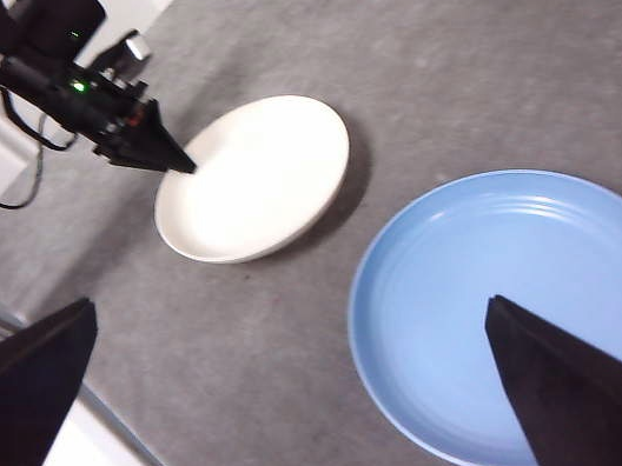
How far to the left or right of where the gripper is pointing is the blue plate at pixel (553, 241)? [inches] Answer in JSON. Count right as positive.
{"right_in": 6.8}

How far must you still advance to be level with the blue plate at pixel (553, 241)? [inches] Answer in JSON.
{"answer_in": 8.4}

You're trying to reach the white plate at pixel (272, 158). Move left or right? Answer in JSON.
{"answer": "left"}

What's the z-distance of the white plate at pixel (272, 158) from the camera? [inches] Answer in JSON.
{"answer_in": 20.6}

